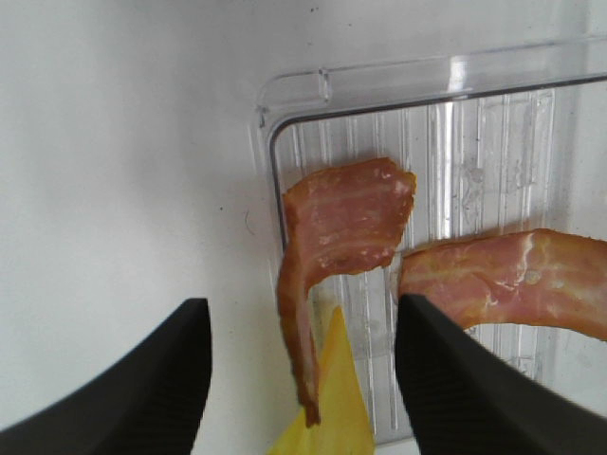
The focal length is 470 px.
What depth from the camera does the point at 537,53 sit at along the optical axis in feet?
0.64

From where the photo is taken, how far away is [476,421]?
0.07 meters

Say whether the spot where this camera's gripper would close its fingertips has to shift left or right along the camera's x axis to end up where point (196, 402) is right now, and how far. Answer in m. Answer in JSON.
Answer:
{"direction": "left", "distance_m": 0.023}

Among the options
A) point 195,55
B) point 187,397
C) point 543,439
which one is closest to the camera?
point 543,439

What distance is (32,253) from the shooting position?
18.0 cm

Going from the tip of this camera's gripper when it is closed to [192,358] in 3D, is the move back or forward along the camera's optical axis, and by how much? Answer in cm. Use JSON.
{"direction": "back", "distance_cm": 2.0}

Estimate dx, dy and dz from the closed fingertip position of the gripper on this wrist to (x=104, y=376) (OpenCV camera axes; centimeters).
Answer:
(-3.4, -0.2, -3.9)

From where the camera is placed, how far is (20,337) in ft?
0.62

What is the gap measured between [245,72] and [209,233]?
65 millimetres

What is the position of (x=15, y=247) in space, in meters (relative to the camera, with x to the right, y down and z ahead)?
(-0.108, 0.016, 0.178)

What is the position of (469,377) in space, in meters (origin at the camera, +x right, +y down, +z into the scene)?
(0.028, 0.029, 0.080)

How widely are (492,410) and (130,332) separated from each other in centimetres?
16.4

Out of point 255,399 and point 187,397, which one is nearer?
point 187,397

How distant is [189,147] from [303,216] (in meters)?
0.05

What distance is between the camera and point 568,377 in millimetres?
254

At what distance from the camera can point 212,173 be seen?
184mm

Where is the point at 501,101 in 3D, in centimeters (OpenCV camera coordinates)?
(8.3, -4.4, 19.7)

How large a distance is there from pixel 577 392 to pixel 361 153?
0.620 ft

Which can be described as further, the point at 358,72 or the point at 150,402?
the point at 358,72

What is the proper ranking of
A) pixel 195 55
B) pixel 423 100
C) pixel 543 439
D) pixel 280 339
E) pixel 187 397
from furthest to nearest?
pixel 280 339, pixel 423 100, pixel 195 55, pixel 187 397, pixel 543 439

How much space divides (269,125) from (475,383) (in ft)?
0.42

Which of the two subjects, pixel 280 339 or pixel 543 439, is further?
pixel 280 339

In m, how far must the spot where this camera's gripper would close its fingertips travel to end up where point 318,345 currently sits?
0.10

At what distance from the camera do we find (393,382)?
23.0 centimetres

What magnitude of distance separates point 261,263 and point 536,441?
0.482 feet

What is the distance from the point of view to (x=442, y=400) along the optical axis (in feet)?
0.29

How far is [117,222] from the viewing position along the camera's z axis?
0.600 feet
